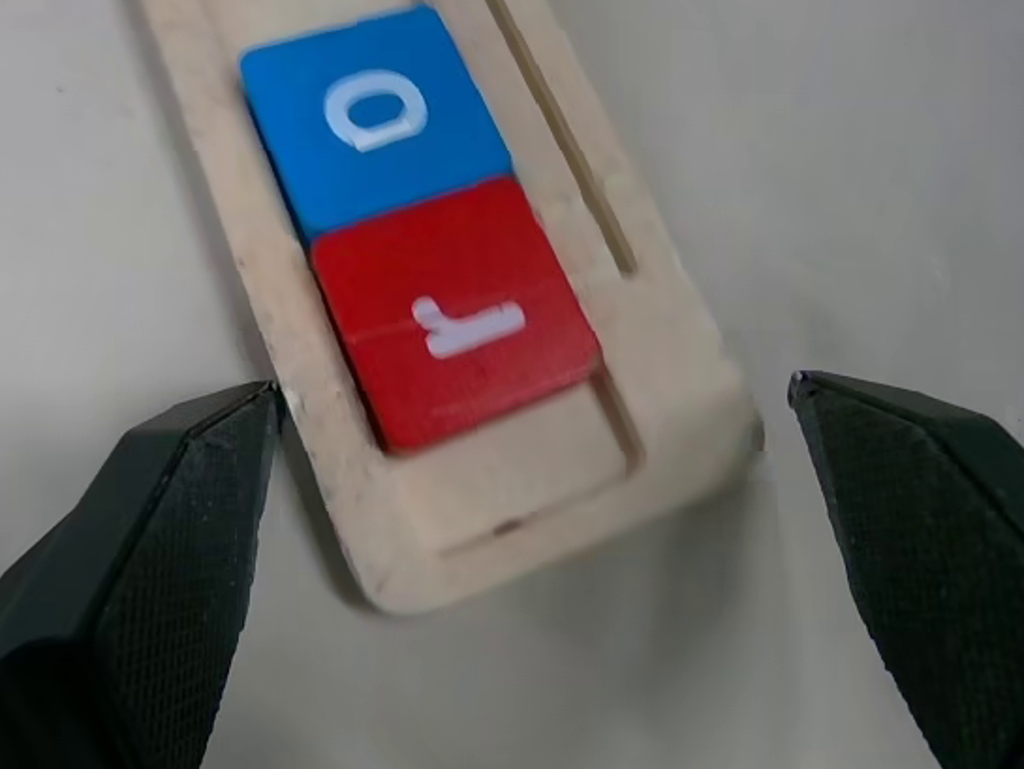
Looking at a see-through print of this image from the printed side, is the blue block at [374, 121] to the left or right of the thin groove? Left
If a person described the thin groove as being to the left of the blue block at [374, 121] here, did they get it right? No
